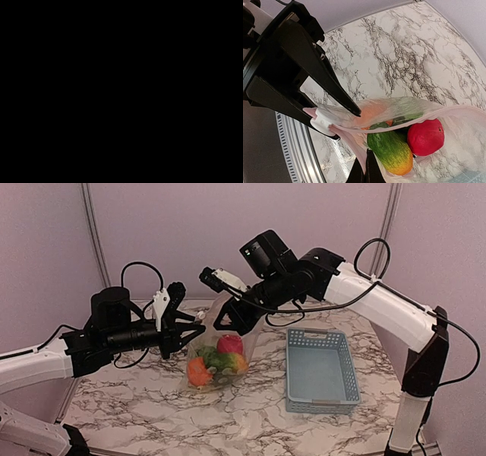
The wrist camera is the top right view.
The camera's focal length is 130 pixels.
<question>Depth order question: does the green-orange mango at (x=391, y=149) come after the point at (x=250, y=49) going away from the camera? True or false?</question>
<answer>true</answer>
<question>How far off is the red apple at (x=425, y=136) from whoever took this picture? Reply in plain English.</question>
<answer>The red apple at (x=425, y=136) is at a depth of 19.8cm.</answer>
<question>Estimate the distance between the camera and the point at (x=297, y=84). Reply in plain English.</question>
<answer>The point at (x=297, y=84) appears at a camera distance of 12.9cm.</answer>
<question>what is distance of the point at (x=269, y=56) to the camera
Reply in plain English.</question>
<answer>Seen from the camera, the point at (x=269, y=56) lies at a depth of 7.9cm.</answer>
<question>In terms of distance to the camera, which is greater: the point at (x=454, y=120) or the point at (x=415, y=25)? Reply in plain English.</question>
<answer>Of the point at (x=454, y=120) and the point at (x=415, y=25), the camera is farther from the point at (x=415, y=25).</answer>
